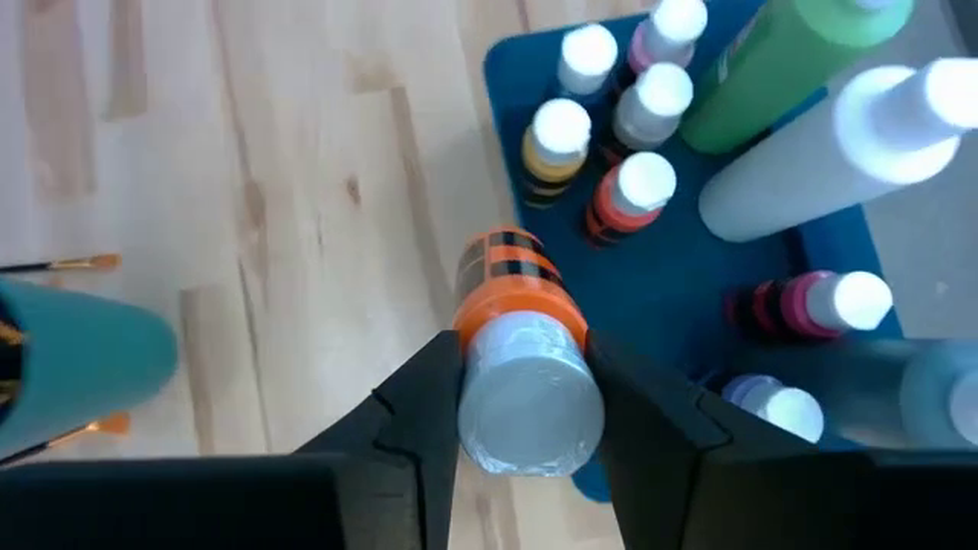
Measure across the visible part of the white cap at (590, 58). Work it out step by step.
Real span ≈ 2.7 cm
Edges: (560, 58), (616, 58)
Span in pixels = 616 - 560 = 56 px
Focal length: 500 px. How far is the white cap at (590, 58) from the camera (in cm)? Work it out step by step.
Depth = focal length × real span / span in pixels = 500 × 2.7 / 56 = 24.1 cm
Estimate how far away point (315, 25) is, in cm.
35.0
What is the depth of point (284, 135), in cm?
34.0
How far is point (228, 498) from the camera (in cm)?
3.5
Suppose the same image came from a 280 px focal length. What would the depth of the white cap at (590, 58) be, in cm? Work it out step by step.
Depth = focal length × real span / span in pixels = 280 × 2.7 / 56 = 13.5 cm
